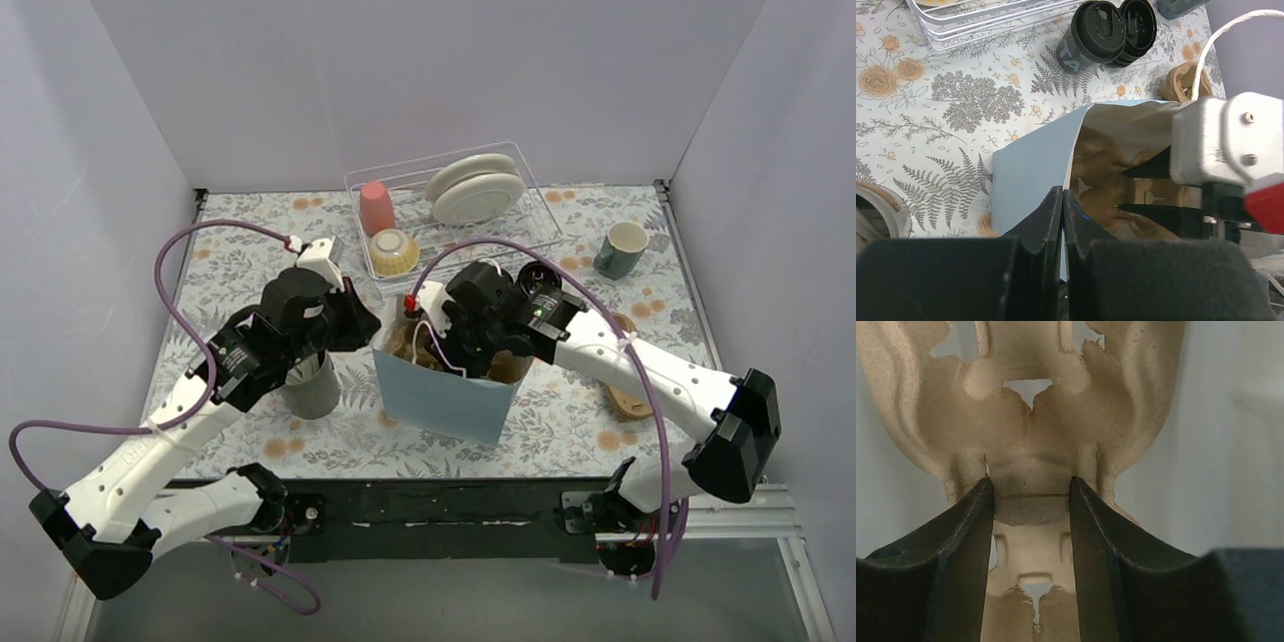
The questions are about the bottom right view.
So if I just push forward from here, do I pass within 2 cm of the brown pulp cup carrier at 1017,336? Format: JSON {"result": false}
Advance the TCP 7.2 cm along its approach direction: would it remain short of the brown pulp cup carrier at 1017,336? Format: JSON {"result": false}
